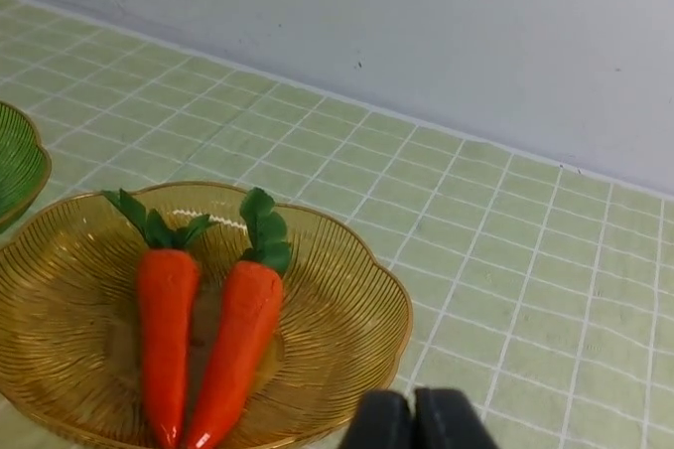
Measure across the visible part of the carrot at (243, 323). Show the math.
Real span ≈ 3.3 cm
Edge pixels: (220, 318), (274, 331)
Apparent span = √((274 − 220)² + (331 − 318)²) = 56 px
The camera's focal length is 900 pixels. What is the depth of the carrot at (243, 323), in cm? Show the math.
Distance = focal length × real span ÷ apparent span = 900 × 3.3 ÷ 56 = 53.0 cm
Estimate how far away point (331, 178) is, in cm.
76.2
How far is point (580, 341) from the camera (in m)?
0.634
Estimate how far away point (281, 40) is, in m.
0.900
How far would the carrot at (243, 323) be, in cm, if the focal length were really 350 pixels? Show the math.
Distance = focal length × real span ÷ apparent span = 350 × 3.3 ÷ 56 = 20.6 cm
